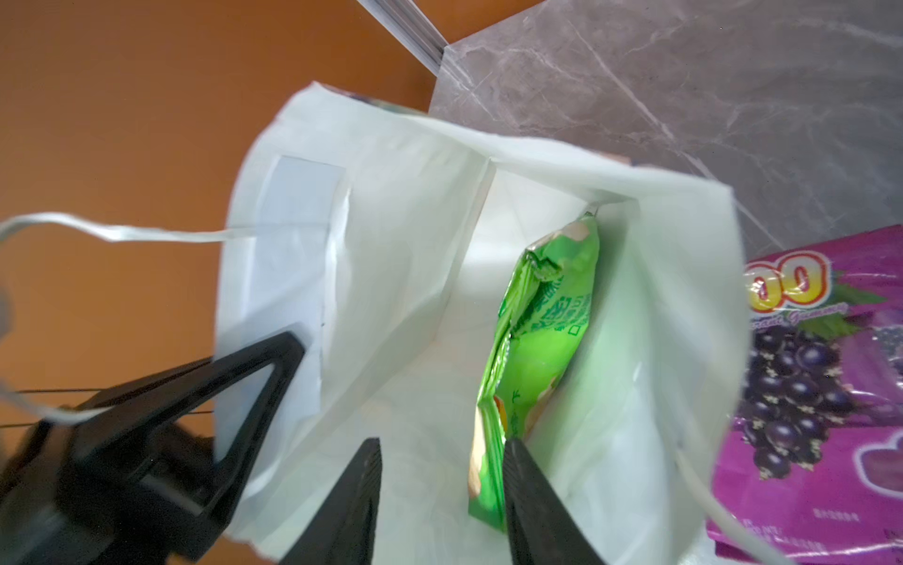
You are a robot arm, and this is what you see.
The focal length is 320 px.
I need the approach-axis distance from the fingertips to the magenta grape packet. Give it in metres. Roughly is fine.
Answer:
0.05 m
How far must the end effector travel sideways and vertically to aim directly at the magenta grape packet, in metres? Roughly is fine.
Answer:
0.20 m right, 0.08 m down
